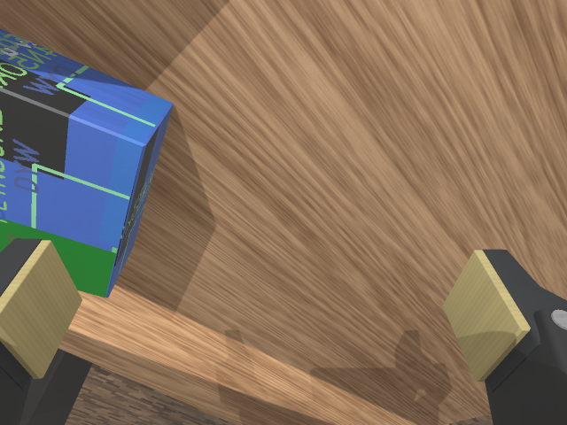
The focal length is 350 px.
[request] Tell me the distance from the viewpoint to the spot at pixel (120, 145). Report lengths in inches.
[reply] 4.6 inches.
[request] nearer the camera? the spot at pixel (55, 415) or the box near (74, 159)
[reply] The box near (74, 159).
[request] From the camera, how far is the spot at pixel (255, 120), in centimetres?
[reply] 14.9 centimetres.
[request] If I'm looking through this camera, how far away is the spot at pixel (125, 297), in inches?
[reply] 9.1 inches.
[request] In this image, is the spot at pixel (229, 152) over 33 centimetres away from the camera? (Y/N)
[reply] N.
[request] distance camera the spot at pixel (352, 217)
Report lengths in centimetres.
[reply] 18.2 centimetres.
